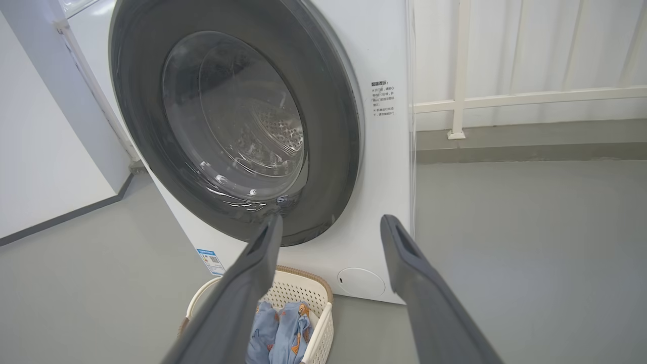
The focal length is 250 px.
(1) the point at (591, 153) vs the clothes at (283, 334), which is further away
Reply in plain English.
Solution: Of the point at (591, 153) and the clothes at (283, 334), the one sitting further away is the point at (591, 153).
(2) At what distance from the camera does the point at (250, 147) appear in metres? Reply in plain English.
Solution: The point at (250, 147) lies at roughly 0.469 meters from the camera.
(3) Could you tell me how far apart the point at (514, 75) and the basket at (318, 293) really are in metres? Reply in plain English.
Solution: The straight-line distance between the point at (514, 75) and the basket at (318, 293) is 0.962 meters.
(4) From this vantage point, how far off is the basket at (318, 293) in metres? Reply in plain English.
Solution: Measured from the camera, the basket at (318, 293) is 0.500 meters away.
